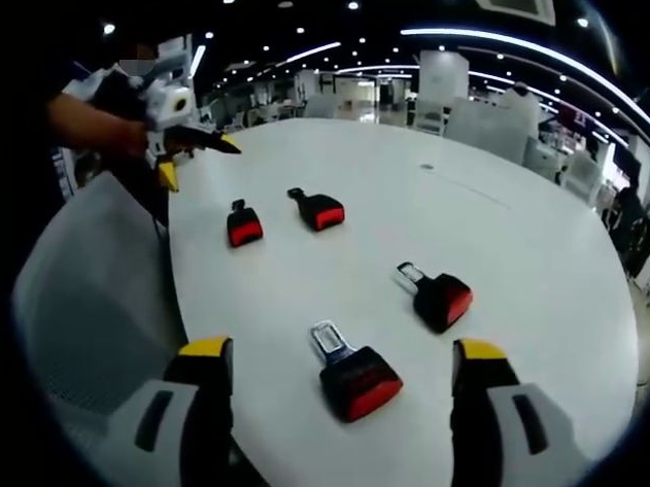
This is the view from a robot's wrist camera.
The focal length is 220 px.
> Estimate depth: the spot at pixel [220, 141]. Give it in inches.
Roughly 12.1 in.
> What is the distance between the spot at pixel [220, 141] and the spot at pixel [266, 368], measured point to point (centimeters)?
It's about 33.8 cm.
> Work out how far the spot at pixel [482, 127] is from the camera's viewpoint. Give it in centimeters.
Depth: 74.0 cm.
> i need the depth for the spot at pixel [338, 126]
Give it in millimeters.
1108 mm or so.
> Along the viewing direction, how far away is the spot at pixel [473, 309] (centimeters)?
Roughly 18.7 cm.
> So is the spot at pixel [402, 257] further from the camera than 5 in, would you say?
Yes.
